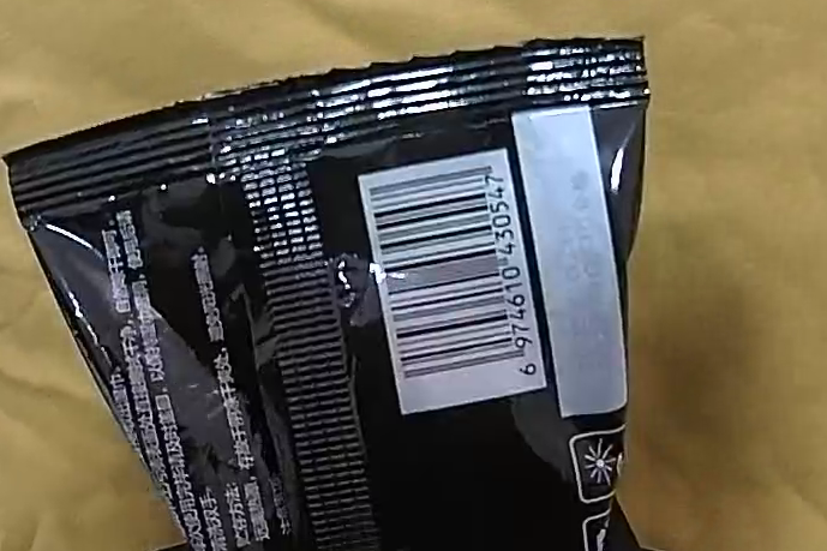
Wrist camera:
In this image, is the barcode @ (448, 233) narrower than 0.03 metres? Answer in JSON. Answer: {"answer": true}
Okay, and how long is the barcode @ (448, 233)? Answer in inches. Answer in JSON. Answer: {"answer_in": 1.0}
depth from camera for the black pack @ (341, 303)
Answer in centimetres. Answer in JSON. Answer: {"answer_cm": 7.5}
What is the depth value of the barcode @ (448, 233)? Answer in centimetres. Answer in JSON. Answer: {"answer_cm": 7.3}
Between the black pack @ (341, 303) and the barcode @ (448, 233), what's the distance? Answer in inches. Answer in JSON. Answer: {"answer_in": 0.5}
